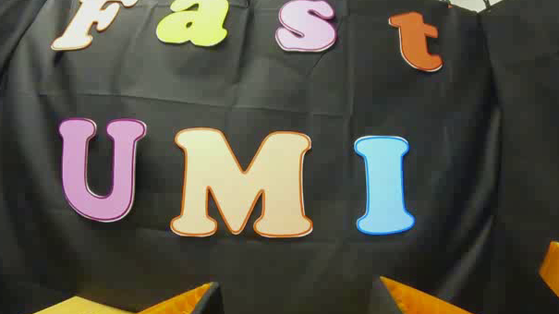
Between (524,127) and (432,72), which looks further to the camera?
(432,72)

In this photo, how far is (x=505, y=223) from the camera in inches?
26.21

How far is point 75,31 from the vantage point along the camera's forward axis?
2.541ft

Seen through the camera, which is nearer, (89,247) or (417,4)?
(89,247)

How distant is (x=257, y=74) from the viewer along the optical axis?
0.78 m

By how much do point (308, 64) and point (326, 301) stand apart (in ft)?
2.44

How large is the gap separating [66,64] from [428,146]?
117.0 cm

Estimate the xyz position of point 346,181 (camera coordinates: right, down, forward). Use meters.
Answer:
(0.168, 0.071, 0.731)

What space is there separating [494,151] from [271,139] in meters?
0.68

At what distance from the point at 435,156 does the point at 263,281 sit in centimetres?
60.5

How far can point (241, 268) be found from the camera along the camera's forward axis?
2.280 feet

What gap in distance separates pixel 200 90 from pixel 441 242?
2.686ft

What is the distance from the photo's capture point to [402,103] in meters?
0.79

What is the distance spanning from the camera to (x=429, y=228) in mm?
712

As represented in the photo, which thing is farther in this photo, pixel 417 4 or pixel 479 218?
pixel 417 4

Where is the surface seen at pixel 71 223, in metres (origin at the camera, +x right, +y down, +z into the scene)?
(-0.622, 0.225, 0.702)

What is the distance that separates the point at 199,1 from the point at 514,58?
1.06m

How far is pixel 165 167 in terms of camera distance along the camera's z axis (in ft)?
2.33

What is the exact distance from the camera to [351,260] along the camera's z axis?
706 millimetres

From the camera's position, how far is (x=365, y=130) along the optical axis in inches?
30.01

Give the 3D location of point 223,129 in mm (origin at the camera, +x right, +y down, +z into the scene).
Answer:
(-144, -78, 739)
